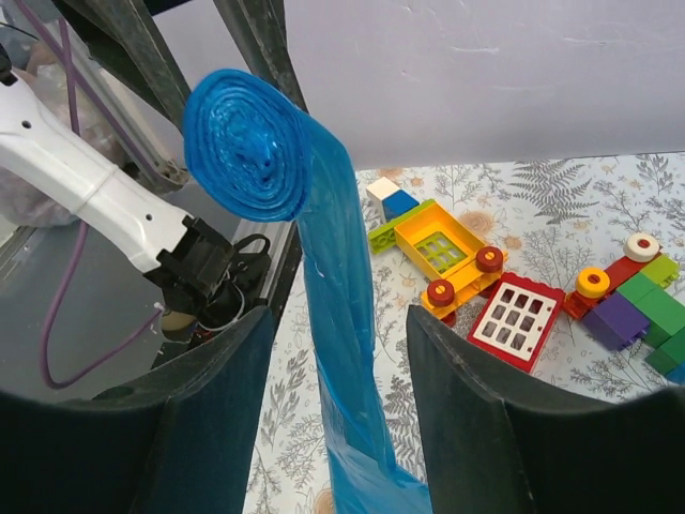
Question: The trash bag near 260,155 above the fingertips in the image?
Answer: yes

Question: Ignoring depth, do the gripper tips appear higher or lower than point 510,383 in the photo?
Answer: higher

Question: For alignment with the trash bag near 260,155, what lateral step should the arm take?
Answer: left: 16 mm

